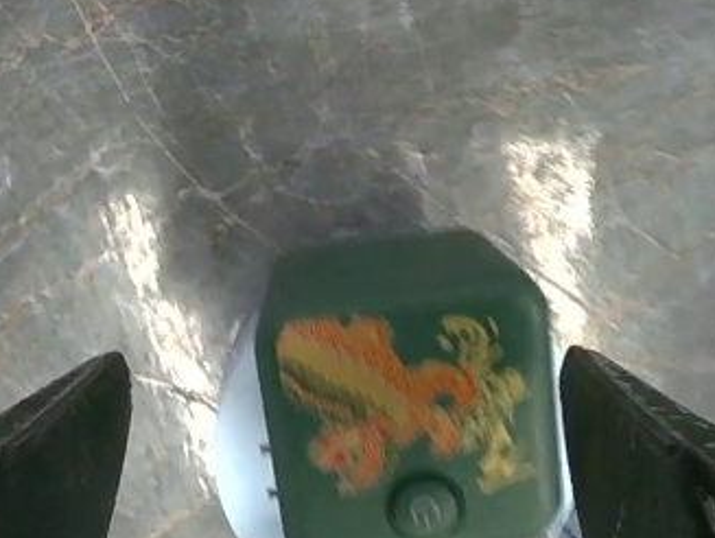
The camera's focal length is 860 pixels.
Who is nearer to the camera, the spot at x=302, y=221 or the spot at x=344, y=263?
spot at x=344, y=263
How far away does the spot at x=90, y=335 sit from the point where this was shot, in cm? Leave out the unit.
24.3
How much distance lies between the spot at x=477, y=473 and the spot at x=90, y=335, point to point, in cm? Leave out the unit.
12.7
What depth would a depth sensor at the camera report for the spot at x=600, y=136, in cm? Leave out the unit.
24.4
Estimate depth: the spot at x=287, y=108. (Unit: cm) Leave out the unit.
23.4
